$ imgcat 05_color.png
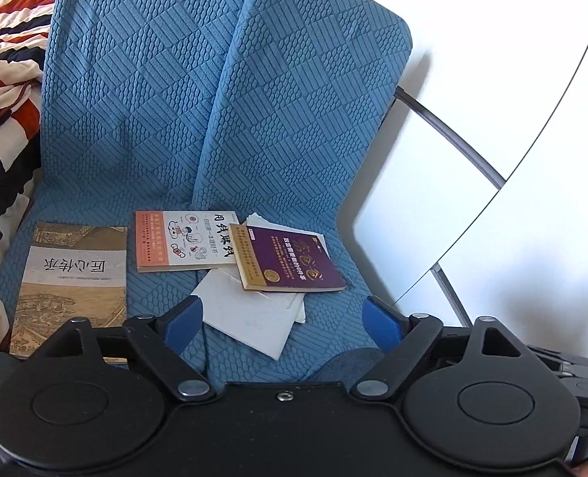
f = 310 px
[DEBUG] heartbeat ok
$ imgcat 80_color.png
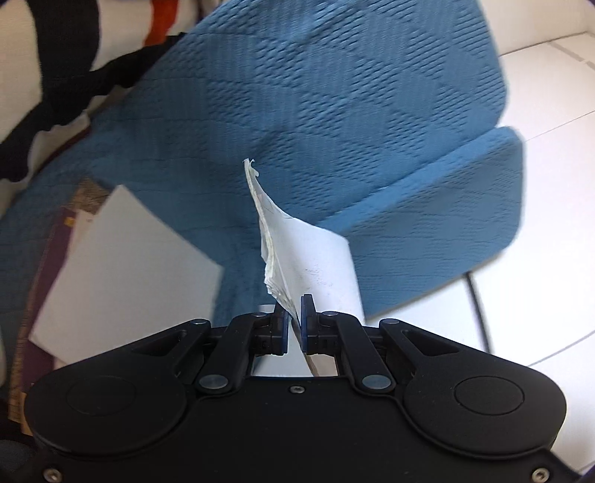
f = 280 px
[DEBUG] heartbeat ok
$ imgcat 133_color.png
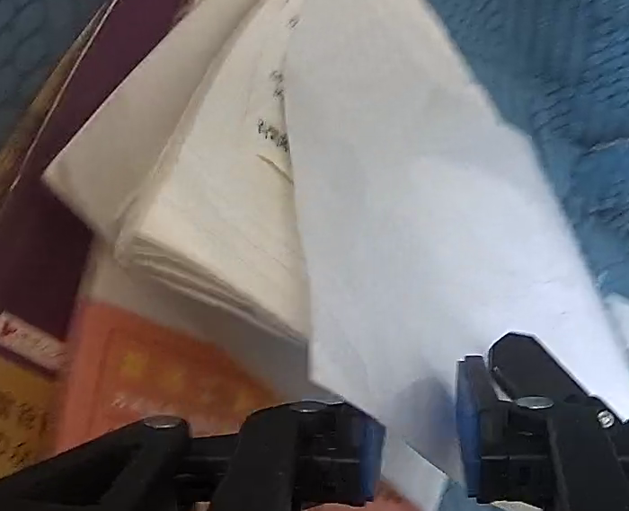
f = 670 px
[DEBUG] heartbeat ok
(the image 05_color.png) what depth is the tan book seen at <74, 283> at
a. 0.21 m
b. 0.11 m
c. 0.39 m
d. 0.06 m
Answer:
c.
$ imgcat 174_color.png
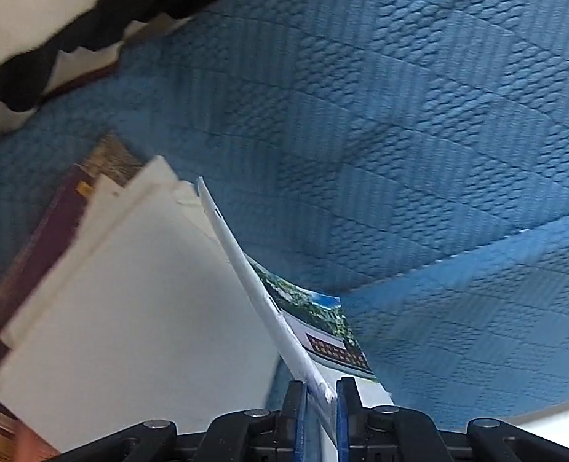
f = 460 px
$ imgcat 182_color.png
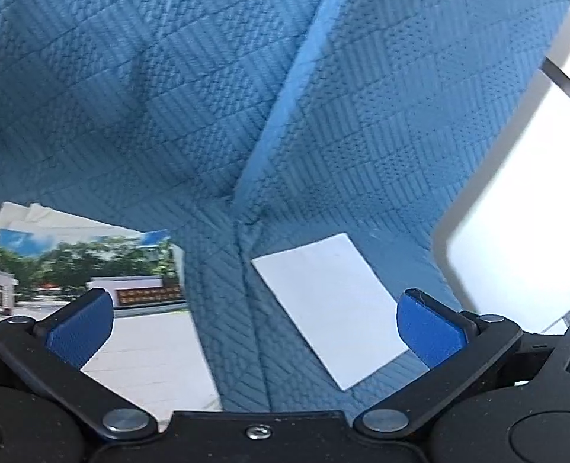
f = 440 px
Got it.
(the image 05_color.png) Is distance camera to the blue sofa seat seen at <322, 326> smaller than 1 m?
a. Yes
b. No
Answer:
a.
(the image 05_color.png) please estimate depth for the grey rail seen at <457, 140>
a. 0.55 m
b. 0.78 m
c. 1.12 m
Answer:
a.
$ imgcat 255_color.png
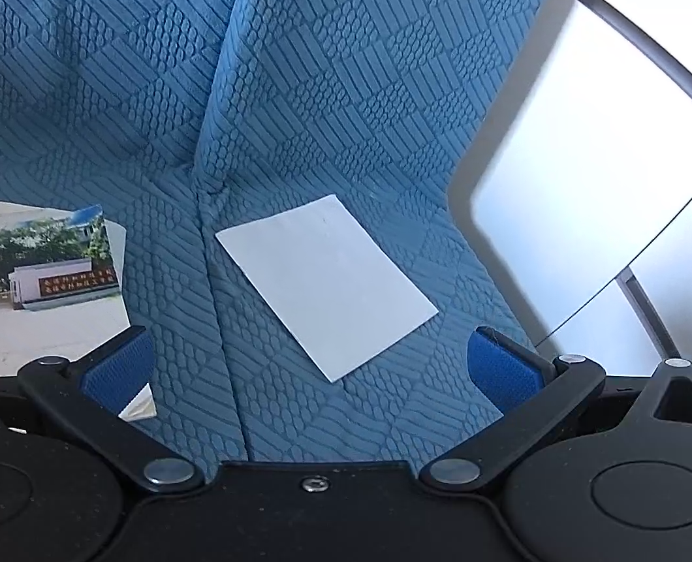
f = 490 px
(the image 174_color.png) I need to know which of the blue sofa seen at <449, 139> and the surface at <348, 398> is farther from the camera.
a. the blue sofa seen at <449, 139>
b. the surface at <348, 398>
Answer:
a.
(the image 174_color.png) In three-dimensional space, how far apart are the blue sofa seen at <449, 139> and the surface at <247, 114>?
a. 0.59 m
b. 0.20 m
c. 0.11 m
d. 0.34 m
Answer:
b.
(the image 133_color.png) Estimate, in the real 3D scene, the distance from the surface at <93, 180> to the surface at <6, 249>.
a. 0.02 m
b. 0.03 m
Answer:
b.
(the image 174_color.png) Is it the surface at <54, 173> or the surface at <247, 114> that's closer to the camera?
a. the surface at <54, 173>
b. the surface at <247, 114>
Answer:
a.
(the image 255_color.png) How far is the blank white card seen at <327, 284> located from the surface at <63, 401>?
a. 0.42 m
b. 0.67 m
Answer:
a.
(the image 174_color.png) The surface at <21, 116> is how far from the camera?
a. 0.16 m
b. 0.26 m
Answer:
b.
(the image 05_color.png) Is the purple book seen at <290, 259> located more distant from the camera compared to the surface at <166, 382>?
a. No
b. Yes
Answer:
b.
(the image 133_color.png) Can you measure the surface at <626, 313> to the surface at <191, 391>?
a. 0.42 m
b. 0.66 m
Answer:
a.
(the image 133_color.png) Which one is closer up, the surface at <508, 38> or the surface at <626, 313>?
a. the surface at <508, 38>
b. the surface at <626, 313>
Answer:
a.
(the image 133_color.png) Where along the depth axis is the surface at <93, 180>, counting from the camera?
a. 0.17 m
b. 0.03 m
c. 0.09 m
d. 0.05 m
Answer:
a.
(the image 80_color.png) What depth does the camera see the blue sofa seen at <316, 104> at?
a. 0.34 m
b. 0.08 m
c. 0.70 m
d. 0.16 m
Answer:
a.
